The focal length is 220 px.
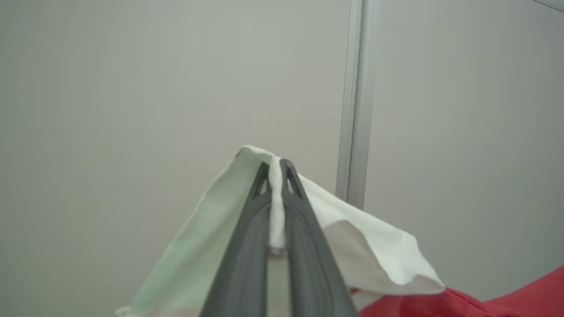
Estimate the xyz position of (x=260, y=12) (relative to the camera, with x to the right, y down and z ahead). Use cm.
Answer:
(-4.4, -28.2, 43.5)

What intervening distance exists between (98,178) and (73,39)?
244mm

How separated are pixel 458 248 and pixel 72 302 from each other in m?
0.80

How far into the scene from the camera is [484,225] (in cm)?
53.2

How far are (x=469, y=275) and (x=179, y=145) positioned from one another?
2.426 feet

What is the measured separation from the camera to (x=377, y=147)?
47.8cm

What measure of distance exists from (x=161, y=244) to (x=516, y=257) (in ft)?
2.88

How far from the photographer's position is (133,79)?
0.38 meters

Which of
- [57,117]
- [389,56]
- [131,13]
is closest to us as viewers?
[57,117]

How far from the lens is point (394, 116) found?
48.7cm

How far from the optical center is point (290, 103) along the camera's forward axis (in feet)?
1.46

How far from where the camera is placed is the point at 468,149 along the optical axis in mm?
527

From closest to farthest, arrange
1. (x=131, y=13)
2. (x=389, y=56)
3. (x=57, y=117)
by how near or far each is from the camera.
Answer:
1. (x=57, y=117)
2. (x=131, y=13)
3. (x=389, y=56)

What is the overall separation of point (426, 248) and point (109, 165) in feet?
2.20

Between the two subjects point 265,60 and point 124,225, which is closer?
point 124,225

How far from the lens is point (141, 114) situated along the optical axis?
0.37 meters

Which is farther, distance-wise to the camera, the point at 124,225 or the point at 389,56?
the point at 389,56

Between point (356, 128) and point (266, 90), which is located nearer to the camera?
point (266, 90)

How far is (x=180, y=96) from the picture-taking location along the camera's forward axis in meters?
0.39

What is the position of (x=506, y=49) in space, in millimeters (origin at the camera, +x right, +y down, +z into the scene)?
(564, -258, 514)

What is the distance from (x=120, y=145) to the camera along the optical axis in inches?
14.28

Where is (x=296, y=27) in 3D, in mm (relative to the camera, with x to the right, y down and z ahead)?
(30, -260, 450)

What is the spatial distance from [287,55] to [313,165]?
0.760 ft
